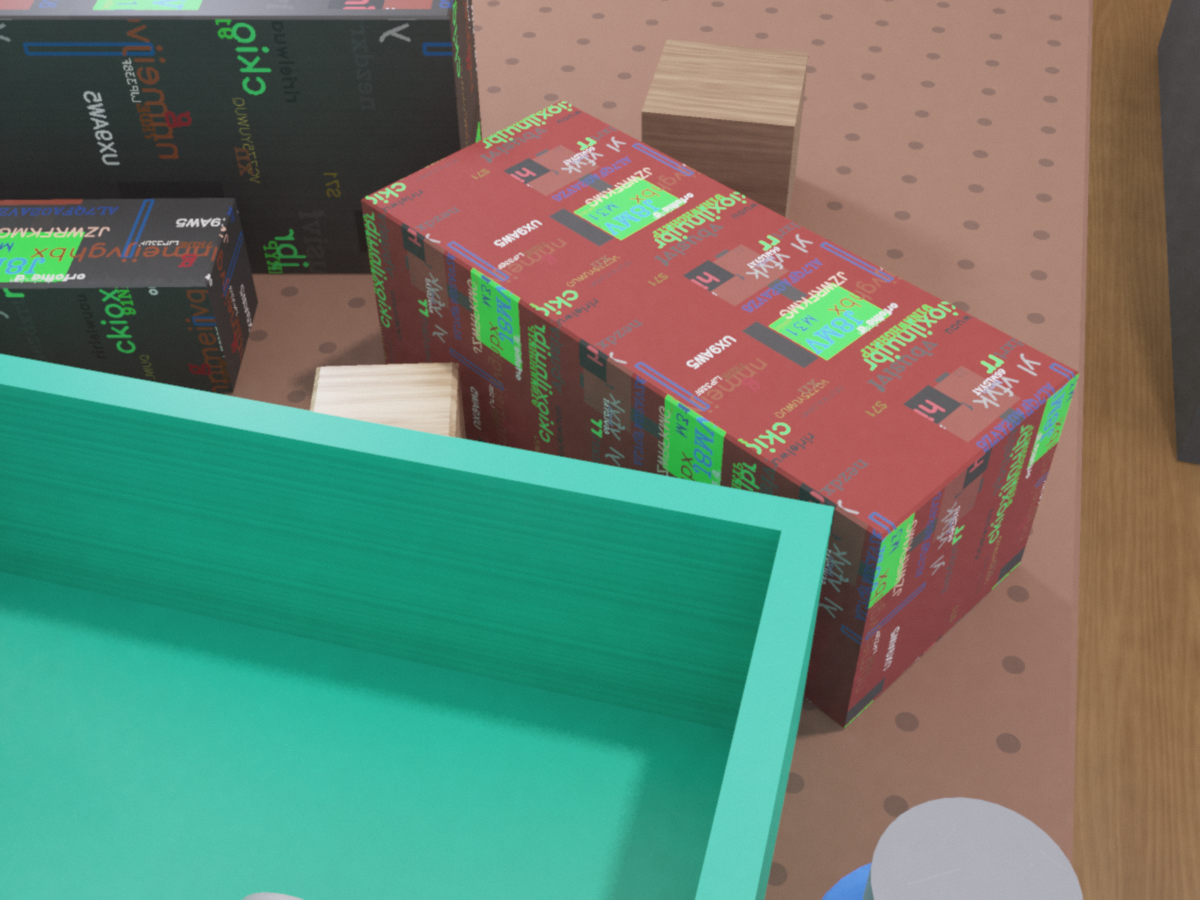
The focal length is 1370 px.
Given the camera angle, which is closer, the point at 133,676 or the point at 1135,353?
the point at 133,676

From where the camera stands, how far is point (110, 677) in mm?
342

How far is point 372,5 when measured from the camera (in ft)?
1.336

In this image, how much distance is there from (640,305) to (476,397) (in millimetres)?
66

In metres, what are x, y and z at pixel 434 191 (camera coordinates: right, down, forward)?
(-0.046, -0.071, 0.379)

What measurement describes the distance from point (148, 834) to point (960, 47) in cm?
45.1

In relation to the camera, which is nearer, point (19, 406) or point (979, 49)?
point (19, 406)

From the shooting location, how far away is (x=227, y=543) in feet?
1.087

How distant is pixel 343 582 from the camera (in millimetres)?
330

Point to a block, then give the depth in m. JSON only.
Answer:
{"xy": [730, 116], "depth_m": 0.444}

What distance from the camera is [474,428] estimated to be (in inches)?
15.61

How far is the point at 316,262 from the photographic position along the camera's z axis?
46.3cm

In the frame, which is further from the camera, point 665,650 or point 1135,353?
point 1135,353

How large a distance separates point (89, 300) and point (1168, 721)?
3.007 feet

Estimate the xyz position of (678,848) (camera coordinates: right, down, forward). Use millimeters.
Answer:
(18, 89, 307)

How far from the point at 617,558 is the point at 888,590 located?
0.200 feet

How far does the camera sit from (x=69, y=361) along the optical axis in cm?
41.3

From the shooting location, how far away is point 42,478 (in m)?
0.333
